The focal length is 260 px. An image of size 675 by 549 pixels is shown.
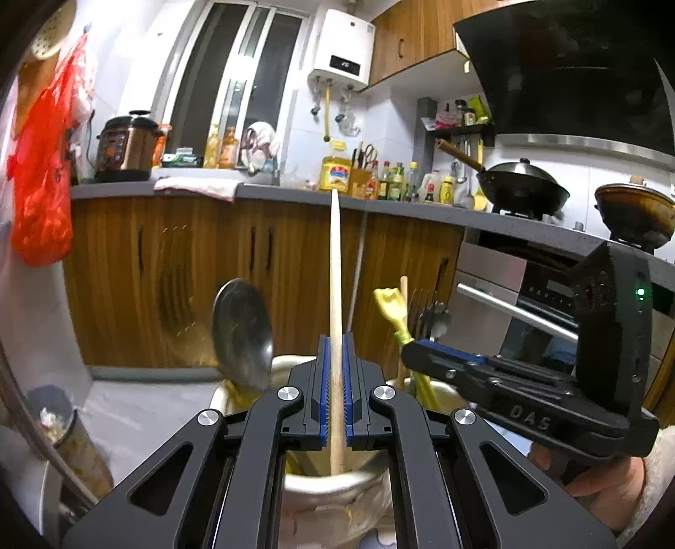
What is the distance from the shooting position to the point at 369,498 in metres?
0.084

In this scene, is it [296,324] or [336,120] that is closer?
[296,324]

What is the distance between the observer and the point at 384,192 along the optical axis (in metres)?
1.225

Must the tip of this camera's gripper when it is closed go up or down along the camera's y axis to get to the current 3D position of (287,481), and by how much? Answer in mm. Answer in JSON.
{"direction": "down", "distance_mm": 31}

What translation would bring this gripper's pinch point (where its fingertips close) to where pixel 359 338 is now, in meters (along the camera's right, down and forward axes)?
(0.091, 0.213, 0.948)

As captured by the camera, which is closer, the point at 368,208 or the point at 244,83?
the point at 368,208

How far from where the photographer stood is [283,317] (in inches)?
39.29

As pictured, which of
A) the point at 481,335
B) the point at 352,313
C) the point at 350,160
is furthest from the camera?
the point at 350,160

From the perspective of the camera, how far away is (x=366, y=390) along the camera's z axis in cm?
8.3

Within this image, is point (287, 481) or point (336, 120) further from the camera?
point (336, 120)

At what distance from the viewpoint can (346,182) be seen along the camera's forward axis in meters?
1.328

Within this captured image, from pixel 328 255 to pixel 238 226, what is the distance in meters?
0.362

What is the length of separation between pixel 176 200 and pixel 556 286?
1046mm

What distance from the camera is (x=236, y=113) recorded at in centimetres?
124.8

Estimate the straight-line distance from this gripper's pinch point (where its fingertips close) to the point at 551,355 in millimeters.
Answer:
528

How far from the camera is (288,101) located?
133.5cm

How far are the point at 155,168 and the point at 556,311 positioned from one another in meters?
1.674

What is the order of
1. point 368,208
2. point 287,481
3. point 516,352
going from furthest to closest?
point 368,208 > point 516,352 > point 287,481

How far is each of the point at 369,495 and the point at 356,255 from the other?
0.995m

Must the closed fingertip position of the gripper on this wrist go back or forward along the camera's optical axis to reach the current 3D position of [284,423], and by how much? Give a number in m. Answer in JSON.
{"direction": "back", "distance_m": 0.061}

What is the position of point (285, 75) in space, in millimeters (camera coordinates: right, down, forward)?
(-344, -1340, 1303)

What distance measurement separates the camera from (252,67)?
1.176m

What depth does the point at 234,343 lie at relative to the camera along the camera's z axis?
0.101 meters

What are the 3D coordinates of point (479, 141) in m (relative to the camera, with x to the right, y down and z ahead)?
(0.685, -0.664, 0.992)

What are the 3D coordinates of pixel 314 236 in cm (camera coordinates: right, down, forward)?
(-8.6, -15.8, 95.8)

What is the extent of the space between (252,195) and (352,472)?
839 millimetres

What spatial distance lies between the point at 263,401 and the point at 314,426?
0.018 m
